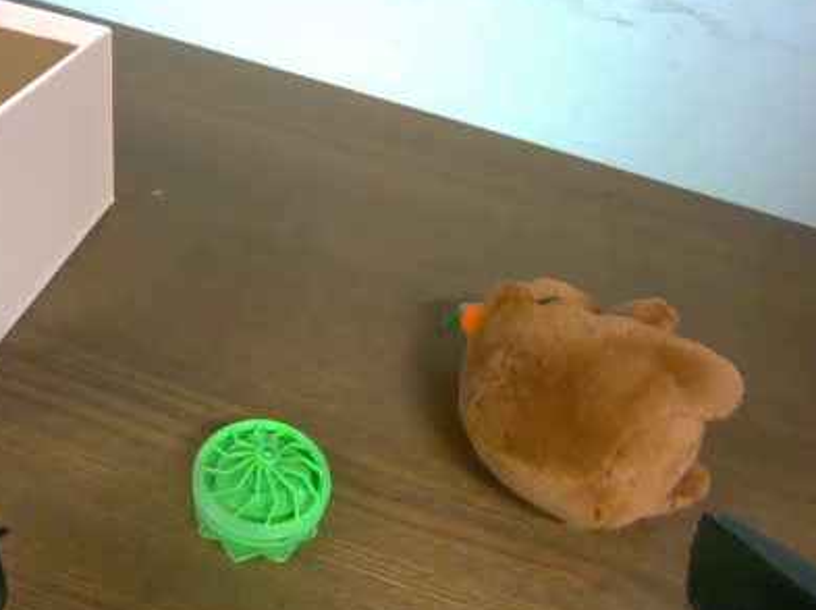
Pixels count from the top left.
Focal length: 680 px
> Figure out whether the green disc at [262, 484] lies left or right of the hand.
left
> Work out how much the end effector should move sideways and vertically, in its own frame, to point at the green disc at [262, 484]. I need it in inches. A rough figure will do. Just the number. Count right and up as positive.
-1, -4
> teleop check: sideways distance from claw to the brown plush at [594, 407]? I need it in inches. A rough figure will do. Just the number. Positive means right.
4
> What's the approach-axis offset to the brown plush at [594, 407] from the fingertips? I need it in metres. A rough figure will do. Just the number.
0.14
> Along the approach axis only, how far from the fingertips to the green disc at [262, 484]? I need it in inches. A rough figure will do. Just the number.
5
